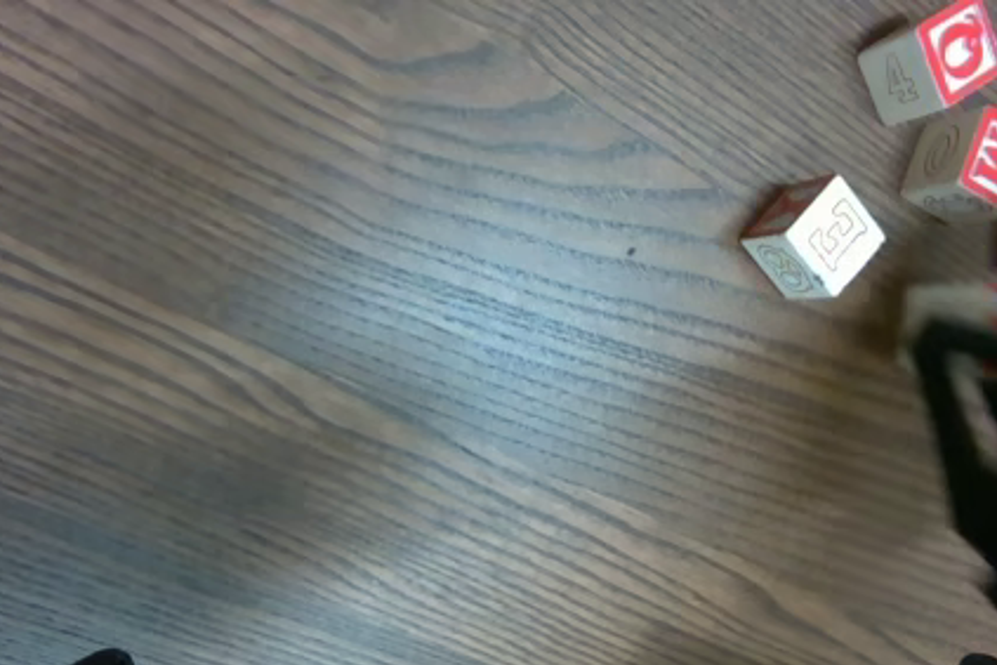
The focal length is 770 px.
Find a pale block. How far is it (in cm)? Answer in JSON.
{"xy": [816, 236], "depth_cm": 25.8}
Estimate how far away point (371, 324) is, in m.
0.250
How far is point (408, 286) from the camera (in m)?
0.251
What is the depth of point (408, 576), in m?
0.265
